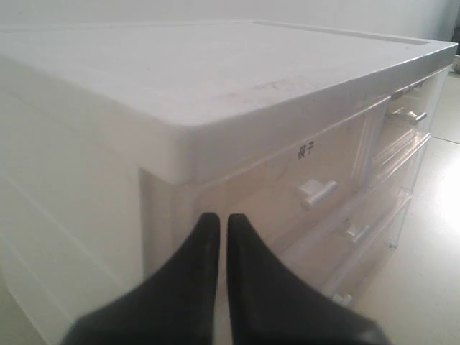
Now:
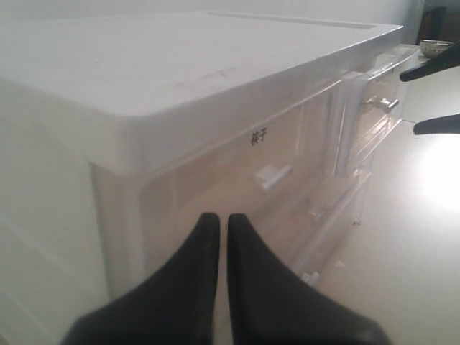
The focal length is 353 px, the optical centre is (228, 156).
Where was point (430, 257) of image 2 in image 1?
out of view
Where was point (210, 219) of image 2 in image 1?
on the gripper
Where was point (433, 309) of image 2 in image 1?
out of view
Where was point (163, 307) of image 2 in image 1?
on the gripper
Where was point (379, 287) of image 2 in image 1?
[410, 309]
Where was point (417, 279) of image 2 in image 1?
[449, 303]
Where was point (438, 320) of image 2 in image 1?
out of view
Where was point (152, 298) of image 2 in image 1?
on the gripper
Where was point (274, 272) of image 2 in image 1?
on the gripper
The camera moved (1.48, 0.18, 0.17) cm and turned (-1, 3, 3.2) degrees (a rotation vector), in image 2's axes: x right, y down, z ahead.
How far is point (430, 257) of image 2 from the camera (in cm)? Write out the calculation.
Same point in image 1: out of view, so can't triangulate
Depth by eye: about 39.5 cm
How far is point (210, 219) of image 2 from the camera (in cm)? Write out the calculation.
Same point in image 1: it moves with the camera, so can't triangulate
Depth by eye: about 11.1 cm
